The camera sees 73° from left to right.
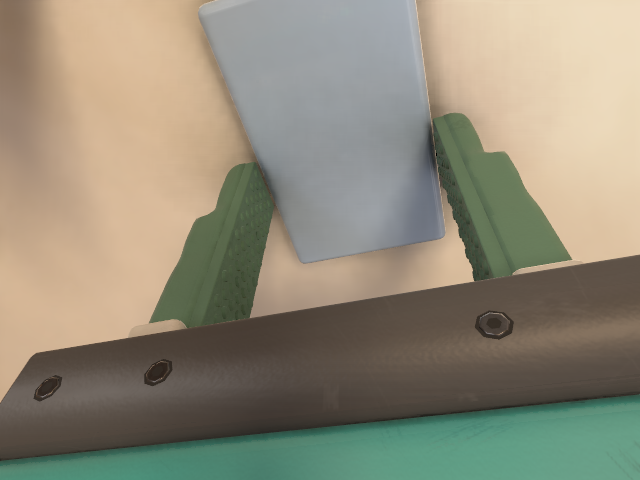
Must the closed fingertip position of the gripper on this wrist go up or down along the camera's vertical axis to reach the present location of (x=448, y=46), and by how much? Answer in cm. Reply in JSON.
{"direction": "up", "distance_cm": 3.4}

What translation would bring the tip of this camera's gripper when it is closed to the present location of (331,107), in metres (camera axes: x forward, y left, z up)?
(-0.014, 0.006, 0.016)

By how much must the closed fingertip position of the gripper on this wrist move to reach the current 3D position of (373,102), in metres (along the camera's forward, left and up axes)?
(-0.015, -0.007, 0.017)

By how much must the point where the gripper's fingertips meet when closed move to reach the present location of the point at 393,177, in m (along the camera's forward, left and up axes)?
(0.001, -0.016, -0.004)

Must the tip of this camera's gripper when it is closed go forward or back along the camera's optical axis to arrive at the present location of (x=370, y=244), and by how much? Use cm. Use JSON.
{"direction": "forward", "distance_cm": 2.0}

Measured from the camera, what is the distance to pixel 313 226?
0.545 ft

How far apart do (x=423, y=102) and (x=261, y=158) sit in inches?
2.20

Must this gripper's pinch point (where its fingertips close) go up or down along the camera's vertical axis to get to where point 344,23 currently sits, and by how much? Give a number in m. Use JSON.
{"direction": "up", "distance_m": 0.034}

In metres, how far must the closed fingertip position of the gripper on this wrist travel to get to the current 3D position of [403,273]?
0.066

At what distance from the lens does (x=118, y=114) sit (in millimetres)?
153

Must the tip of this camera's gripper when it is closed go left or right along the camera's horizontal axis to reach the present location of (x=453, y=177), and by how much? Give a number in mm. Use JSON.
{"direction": "right", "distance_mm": 25}

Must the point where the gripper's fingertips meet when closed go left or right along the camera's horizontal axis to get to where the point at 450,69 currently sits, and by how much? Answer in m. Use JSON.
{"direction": "right", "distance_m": 0.032}

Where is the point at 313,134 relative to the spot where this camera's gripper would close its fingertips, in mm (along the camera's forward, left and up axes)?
(-8, 11, 9)

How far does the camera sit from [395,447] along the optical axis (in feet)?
0.159

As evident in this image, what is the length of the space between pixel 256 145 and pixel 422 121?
0.055m

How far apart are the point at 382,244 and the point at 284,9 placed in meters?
0.089

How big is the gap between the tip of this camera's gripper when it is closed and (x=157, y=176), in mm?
74

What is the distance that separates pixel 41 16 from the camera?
0.438 feet

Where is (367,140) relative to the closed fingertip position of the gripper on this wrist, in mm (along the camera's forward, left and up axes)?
(-7, -6, 7)

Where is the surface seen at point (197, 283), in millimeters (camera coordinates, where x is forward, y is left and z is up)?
(104, 29, -10)
